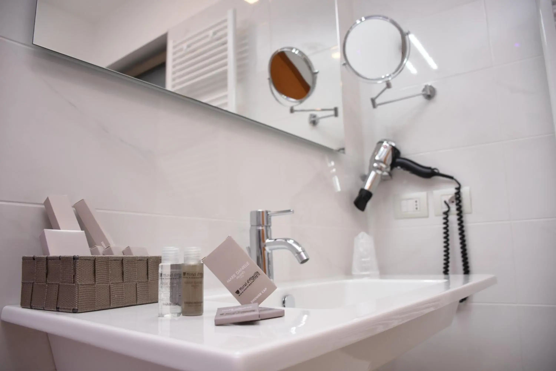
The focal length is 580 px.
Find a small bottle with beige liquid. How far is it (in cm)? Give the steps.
Location: (192, 282)
Edge pixels: (192, 247), (192, 315)
Apparent span = 315 − 247 = 68 px
Physical span ≈ 8.0 cm
Depth = focal length × physical span / apparent span = 580 × 8.0 / 68 = 68.2 cm
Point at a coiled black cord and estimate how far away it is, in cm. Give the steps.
Location: (459, 231)
Edge pixels: (452, 176), (460, 302)
Apparent span = √((460 − 452)² + (302 − 176)²) = 126 px
Physical span ≈ 28.6 cm
Depth = focal length × physical span / apparent span = 580 × 28.6 / 126 = 131.7 cm
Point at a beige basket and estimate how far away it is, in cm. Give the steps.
Location: (88, 282)
Edge pixels: (21, 285), (157, 280)
Apparent span = √((157 − 21)² + (285 − 280)²) = 136 px
Physical span ≈ 16.9 cm
Depth = focal length × physical span / apparent span = 580 × 16.9 / 136 = 72.1 cm
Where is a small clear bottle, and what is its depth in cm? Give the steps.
Location: (169, 283)
Edge pixels: (169, 316), (170, 247)
Apparent span = √((170 − 169)² + (316 − 247)²) = 69 px
Physical span ≈ 8.3 cm
Depth = focal length × physical span / apparent span = 580 × 8.3 / 69 = 69.8 cm
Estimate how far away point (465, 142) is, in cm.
135.5
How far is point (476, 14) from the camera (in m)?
1.373
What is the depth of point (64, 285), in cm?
70.4
